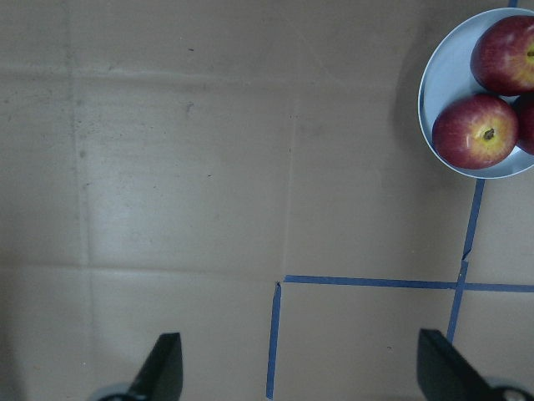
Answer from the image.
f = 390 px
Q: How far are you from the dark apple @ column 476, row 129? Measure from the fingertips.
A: about 32.3 centimetres
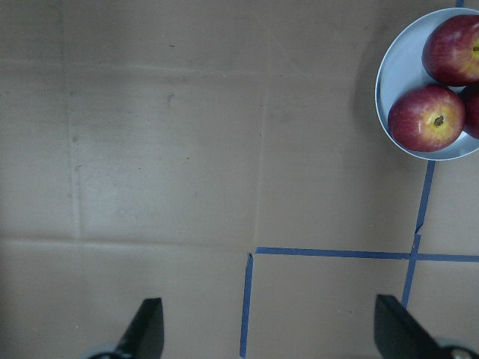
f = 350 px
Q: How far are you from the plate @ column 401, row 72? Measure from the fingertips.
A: about 38.2 centimetres
